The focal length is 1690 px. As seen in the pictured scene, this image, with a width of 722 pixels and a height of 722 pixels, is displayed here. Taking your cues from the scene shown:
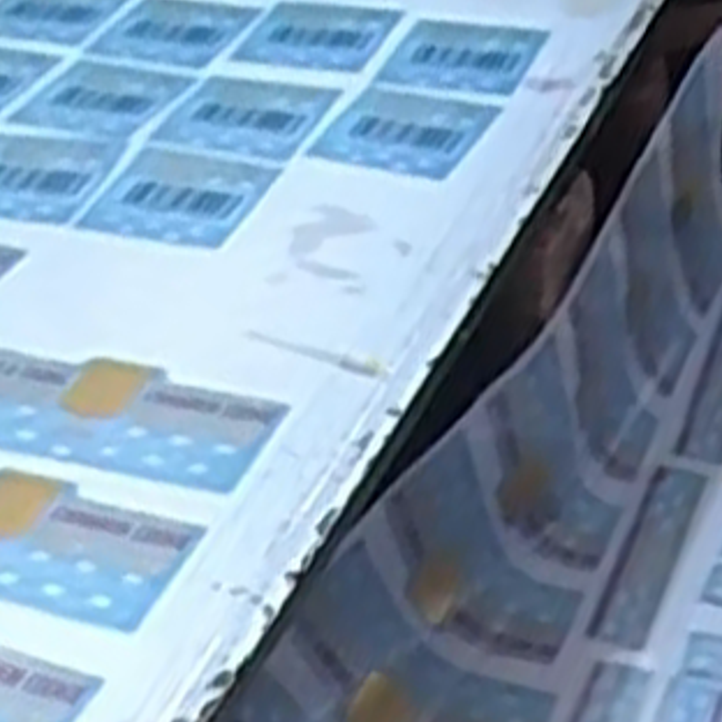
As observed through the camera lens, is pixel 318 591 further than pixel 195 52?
No

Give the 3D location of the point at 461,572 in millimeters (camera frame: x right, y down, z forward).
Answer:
(31, 64, 513)

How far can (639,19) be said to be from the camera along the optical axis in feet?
1.766

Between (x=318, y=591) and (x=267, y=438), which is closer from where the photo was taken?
(x=267, y=438)

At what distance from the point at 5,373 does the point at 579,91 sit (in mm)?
191

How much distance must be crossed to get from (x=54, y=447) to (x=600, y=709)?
0.595ft

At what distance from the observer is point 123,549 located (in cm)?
38.0

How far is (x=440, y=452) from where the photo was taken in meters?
0.488

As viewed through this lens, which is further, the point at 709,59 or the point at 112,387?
the point at 709,59

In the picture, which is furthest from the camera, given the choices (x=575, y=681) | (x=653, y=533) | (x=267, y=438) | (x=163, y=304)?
(x=653, y=533)

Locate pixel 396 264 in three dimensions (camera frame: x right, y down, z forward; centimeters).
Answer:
(1.0, -2.6, 44.9)

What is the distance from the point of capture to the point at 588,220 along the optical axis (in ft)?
1.664

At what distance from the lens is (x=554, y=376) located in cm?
52.0

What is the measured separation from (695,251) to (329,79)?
157 mm

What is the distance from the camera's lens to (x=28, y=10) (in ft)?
1.958

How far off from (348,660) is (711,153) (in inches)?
9.36

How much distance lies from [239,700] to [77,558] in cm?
9.4

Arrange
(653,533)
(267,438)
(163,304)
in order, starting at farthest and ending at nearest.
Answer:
(653,533)
(163,304)
(267,438)

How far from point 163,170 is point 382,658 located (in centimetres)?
15.6

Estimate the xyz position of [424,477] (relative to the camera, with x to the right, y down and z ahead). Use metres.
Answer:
(0.018, 0.033, 0.484)

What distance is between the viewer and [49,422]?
1.372ft

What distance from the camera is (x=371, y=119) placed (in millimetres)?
511

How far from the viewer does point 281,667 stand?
1.519 ft
